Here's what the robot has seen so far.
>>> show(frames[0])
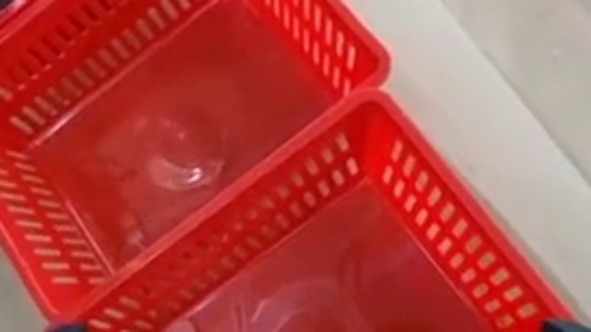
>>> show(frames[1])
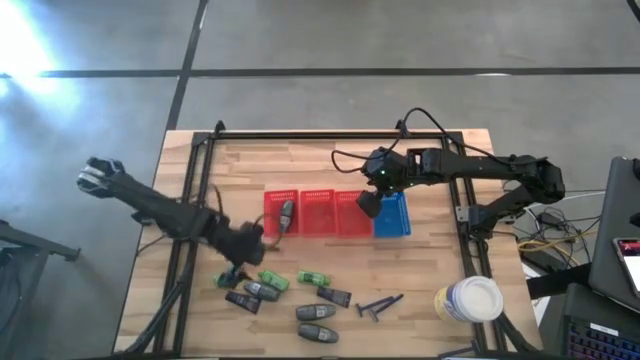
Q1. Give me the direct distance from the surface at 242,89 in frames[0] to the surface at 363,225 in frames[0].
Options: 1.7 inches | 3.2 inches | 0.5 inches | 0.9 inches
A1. 3.2 inches

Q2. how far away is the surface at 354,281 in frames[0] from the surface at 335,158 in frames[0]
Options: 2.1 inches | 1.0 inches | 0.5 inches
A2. 2.1 inches

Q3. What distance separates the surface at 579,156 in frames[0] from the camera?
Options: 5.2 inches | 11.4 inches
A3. 11.4 inches

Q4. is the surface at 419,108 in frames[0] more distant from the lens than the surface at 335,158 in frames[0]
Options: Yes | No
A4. Yes

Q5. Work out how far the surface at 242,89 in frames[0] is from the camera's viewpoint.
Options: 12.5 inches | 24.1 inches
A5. 12.5 inches

